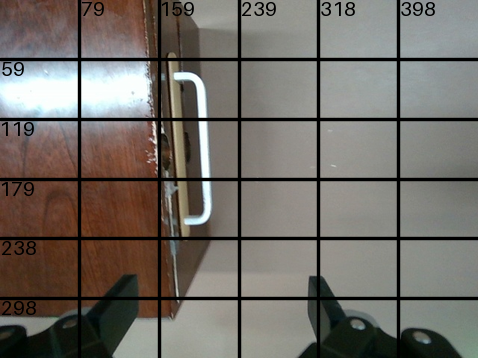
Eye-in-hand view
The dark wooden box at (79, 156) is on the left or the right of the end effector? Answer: left
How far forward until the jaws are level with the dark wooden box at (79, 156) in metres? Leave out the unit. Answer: 0.112
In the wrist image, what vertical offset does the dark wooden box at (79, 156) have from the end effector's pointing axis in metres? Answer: 0.077 up
